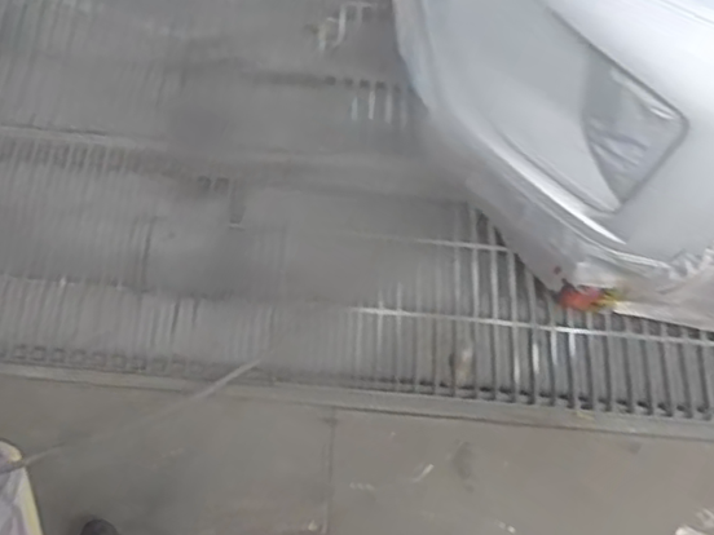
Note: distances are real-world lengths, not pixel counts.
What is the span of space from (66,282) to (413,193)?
32.09 inches

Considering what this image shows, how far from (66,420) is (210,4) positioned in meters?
1.156

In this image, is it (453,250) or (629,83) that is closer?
(629,83)

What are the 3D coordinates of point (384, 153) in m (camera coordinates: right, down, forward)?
(0.058, -0.267, 1.722)

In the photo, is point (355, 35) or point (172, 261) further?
point (355, 35)

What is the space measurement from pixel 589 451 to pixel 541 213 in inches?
19.80

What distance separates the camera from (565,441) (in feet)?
5.115

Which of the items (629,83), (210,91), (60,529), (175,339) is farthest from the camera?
(210,91)

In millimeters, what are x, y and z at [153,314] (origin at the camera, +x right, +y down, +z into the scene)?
(-463, 106, 1602)

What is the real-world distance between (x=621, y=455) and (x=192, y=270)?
99.0 cm

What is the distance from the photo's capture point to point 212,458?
1463 millimetres

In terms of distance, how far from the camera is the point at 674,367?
1719 millimetres

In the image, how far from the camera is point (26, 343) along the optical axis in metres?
1.536

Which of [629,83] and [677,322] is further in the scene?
[677,322]

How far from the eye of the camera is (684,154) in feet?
3.884

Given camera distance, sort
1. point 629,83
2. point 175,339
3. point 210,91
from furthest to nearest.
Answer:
1. point 210,91
2. point 175,339
3. point 629,83

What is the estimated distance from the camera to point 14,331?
5.059 ft

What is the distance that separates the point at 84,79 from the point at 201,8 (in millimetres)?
370

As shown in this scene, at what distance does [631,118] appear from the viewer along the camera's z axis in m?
1.097

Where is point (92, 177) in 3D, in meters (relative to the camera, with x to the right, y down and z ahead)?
(-0.639, -0.217, 1.696)

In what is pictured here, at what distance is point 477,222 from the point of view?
1760 mm

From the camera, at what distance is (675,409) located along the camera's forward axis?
1687 millimetres

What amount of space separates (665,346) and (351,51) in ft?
3.424
